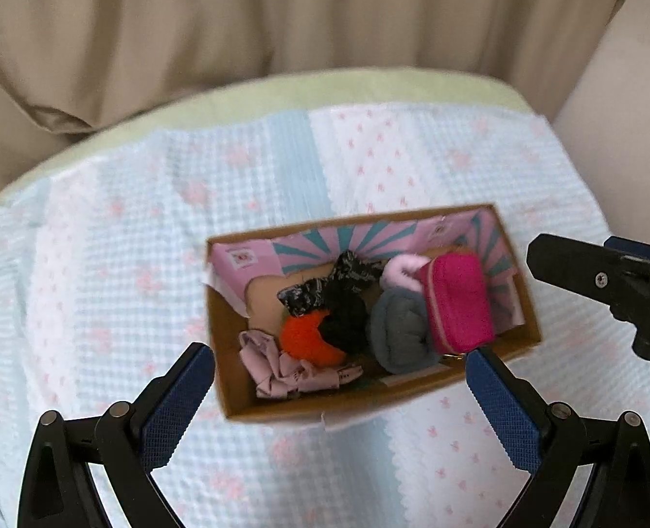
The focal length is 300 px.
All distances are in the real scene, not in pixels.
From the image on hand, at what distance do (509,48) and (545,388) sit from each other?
78.8 centimetres

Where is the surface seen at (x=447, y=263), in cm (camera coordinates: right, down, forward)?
(12.4, -0.1, 28.7)

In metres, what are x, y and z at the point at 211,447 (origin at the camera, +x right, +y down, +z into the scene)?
(-0.140, 0.219, 0.292)

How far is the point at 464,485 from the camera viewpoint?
27.1 centimetres

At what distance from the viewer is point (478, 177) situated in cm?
42.9

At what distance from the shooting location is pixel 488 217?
303mm

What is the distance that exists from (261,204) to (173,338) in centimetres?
21.5

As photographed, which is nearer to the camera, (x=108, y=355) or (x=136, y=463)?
(x=136, y=463)

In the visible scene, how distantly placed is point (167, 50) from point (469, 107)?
597mm

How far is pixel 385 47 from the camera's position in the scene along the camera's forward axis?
1.734 ft

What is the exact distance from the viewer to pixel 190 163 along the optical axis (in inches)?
16.78

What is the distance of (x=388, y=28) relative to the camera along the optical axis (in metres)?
0.482

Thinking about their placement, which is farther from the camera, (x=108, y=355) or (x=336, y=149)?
(x=336, y=149)

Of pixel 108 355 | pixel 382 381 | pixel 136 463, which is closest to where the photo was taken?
pixel 136 463

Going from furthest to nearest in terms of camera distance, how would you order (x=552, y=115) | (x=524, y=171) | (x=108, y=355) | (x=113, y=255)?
(x=552, y=115) > (x=524, y=171) > (x=113, y=255) > (x=108, y=355)

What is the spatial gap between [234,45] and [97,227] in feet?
1.406

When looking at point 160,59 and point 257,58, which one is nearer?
point 160,59

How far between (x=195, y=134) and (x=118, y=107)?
239 millimetres

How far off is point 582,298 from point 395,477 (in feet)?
1.304

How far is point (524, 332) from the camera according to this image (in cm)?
26.1

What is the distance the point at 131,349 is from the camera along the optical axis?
1.082 ft

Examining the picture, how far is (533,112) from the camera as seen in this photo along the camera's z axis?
0.531 m

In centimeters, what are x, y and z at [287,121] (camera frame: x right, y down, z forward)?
(-6.6, -23.8, 46.1)
